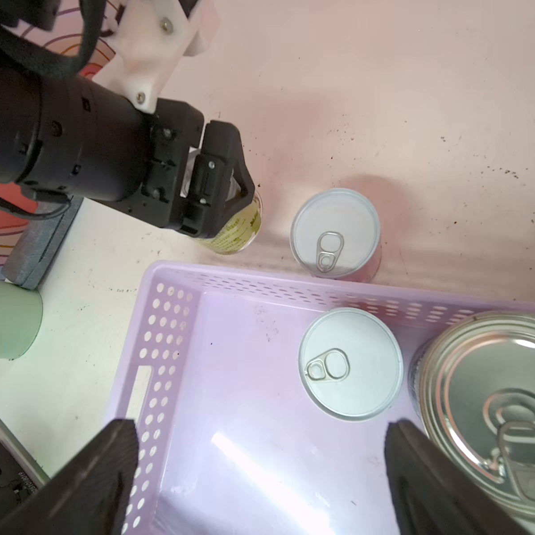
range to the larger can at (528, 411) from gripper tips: 5.4 inches
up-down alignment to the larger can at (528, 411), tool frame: Down 1.4 inches
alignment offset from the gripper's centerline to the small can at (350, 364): Right 2.4 inches, down 2.9 inches
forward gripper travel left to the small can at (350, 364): 4.2 inches
